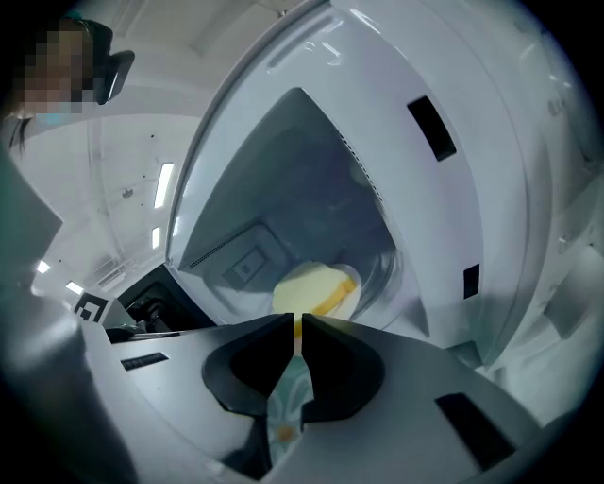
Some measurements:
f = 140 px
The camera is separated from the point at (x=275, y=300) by 21 centimetres.
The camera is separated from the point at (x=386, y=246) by 21 centimetres.
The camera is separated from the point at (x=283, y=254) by 41 centimetres.
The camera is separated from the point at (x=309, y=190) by 31 centimetres.
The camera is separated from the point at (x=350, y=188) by 27 centimetres.
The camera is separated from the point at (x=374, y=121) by 4 centimetres.
